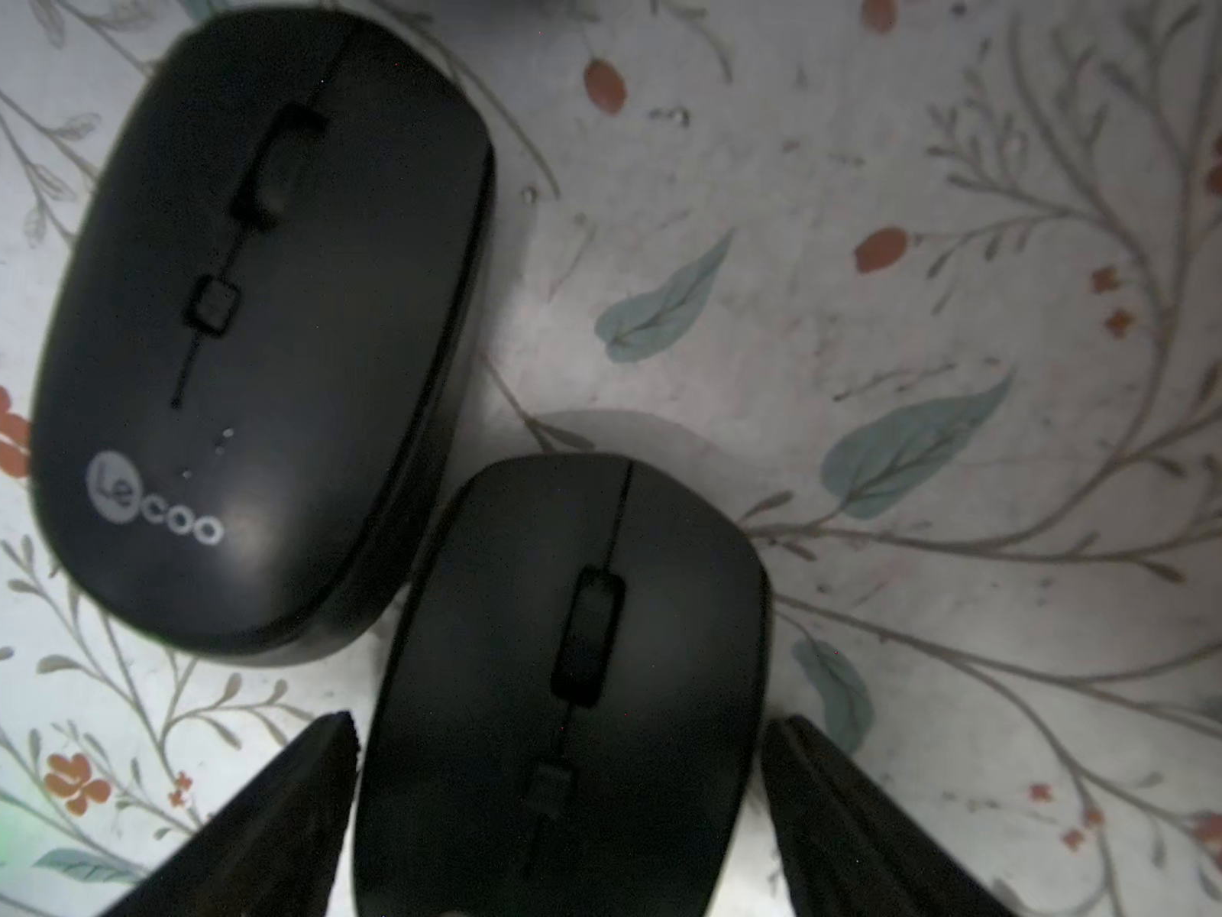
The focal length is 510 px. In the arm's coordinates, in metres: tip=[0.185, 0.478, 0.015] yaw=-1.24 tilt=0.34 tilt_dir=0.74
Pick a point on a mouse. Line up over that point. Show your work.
Mouse: pixel (560, 756)
Where the gripper would land: (568, 742)
Offset right in the picture ≈ 0.001 m
Offset up in the picture ≈ 0.013 m, after correcting for the viewing angle (in raw pixels, the point is below the landing spot)
Picture right, in the arm's axes = (cos(yaw), sin(yaw)) = (cos(-1.24), sin(-1.24)) = (0.325, -0.946)
Picture up, in the arm's axes = (-sin(yaw), cos(yaw)) = (0.946, 0.325)
Move = offset right · picture right + offset up · picture up = 0.001 · (0.325, -0.946) + 0.013 · (0.946, 0.325) = (0.013, 0.003) m
Goal = tip + move = (0.185, 0.478) + (0.013, 0.003) = (0.198, 0.481) m
Distance to move = √(0.013² + 0.003²) = 0.013 m
Lined up before the move (within 0.02 m)? 0.013 < 0.02, so yes
